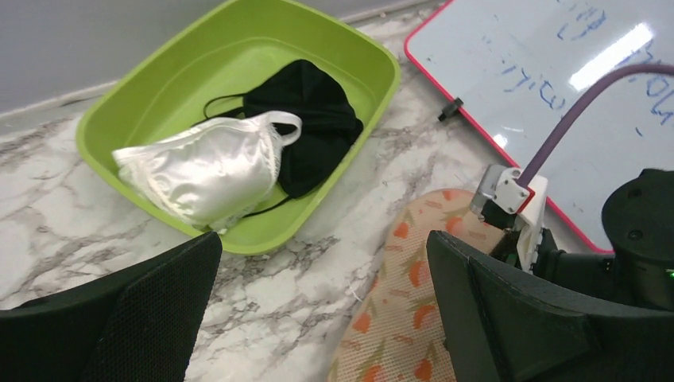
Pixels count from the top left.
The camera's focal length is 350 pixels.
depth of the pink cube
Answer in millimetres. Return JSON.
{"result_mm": null}
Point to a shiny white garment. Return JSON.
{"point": [207, 170]}
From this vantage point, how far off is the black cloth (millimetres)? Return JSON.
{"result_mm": 421}
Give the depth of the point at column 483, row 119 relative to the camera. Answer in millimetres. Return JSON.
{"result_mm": 491}
